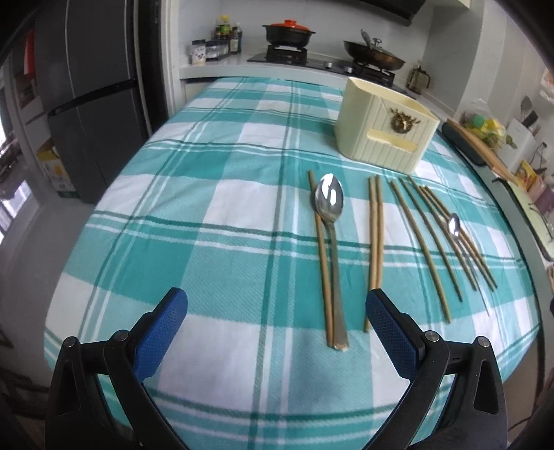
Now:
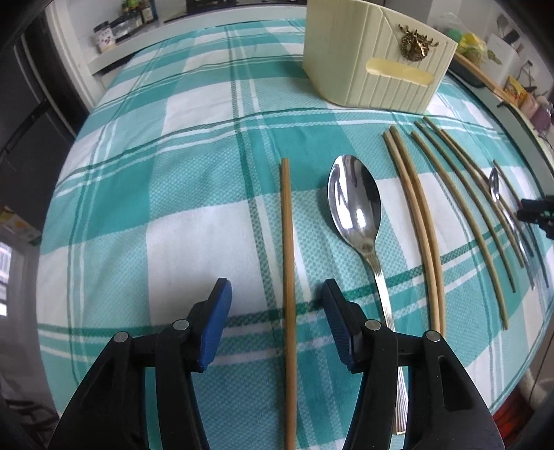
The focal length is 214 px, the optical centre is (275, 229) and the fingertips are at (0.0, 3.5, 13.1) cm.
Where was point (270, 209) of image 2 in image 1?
[288, 192]
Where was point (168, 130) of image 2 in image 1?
[241, 141]
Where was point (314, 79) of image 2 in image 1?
[337, 138]
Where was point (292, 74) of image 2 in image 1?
[325, 132]
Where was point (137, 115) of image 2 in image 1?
[221, 125]
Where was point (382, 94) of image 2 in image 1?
[377, 154]
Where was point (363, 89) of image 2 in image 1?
[364, 149]
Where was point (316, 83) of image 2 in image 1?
[338, 141]
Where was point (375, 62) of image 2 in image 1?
[373, 131]
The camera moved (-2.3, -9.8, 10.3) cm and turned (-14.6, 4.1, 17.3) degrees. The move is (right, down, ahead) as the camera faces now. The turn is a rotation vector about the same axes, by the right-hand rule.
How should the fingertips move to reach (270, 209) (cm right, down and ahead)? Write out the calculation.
Match in image 1: (288, 192)
Lens distortion: small
With the camera's turn undone = (288, 192) rotated by (14.6, -4.1, -17.3) degrees = (252, 133)
Parallax in y = 133 − 209 = -76 px
Pixels from centre = 133 − 229 = -96 px
Depth = (focal length × move down − pixels from centre × move ahead) / parallax = (214 × (-9.8) − (-96) × 10.3) / (-76) = (-2097.2 − (-988.8)) / (-76) = -1108.4 / (-76) = 14.6 cm
Right of the camera = (x − centre x) × depth / focal length = (270 − 275) × 14.6 / 214 = -0.3 cm
Down from the camera = (y − centre y) × depth / focal length = (209 − 229) × 14.6 / 214 = -1.4 cm
From the fingertips = (right, down, depth) − fingertips = (-0.3, -1.4, 14.6) − (0.0, 3.5, 13.1) = (-0.3, -4.9, 1.5) cm
Between the fingers? no
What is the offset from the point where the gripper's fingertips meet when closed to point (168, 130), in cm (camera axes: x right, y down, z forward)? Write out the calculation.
Match in image 1: (241, 141)
Lens distortion: too large to triangulate
Depth by eye ≈ 18.1 cm
Right of the camera ≈ -10.8 cm
Down from the camera ≈ -10.0 cm
From the fingertips = (right, down, depth) − fingertips = (-10.8, -10.0, 18.1) − (0.0, 3.5, 13.1) = (-10.8, -13.5, 5.0) cm
Between the fingers? no
